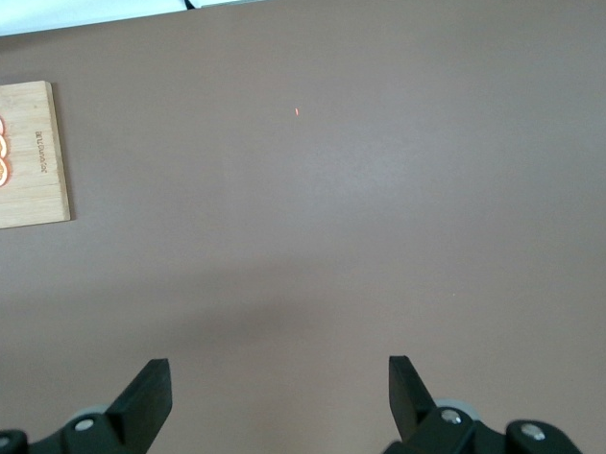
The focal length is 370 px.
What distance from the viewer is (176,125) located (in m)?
0.637

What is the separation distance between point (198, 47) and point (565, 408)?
892 mm

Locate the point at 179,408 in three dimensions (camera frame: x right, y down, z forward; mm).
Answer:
(-223, 327, 664)

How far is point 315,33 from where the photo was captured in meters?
0.622

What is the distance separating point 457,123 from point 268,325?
0.475m

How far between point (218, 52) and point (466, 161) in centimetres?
45.9

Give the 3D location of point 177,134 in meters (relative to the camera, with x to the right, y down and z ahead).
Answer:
(-0.216, -0.158, 0.638)

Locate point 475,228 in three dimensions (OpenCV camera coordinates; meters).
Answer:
(0.296, 0.003, 0.631)

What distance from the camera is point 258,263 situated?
0.646m

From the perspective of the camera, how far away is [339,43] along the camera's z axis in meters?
0.621

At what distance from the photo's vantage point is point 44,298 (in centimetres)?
66.0

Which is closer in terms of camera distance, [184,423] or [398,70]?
[398,70]

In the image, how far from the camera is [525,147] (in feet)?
2.039

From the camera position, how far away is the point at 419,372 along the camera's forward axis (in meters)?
0.647

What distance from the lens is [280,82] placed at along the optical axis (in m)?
0.628

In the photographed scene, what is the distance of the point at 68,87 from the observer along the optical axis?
63.9cm

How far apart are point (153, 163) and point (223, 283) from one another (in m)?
0.241

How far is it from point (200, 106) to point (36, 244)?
380 millimetres

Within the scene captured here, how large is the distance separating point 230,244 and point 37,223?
1.087ft
